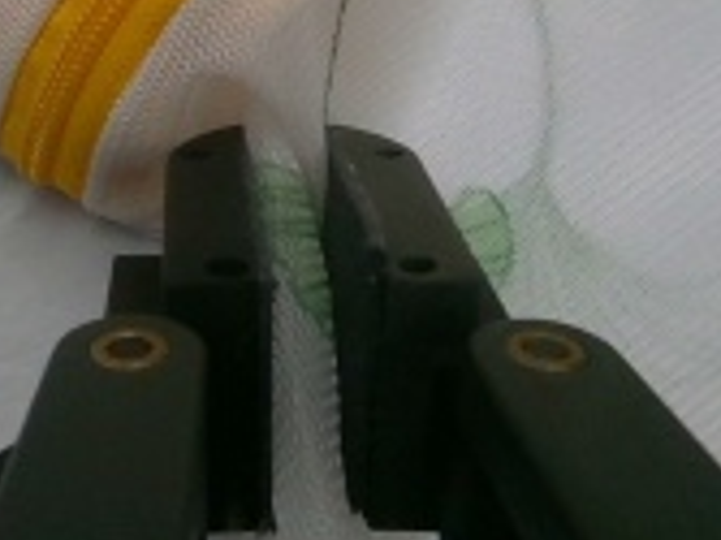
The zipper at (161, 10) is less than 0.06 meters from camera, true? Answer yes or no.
no
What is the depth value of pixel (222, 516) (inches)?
3.4 inches
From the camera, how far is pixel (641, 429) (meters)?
0.069 meters
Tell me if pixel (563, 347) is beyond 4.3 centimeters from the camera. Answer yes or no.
yes
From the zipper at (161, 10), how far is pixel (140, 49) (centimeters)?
0.5 centimeters
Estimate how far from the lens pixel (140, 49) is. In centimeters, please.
10.1 centimeters
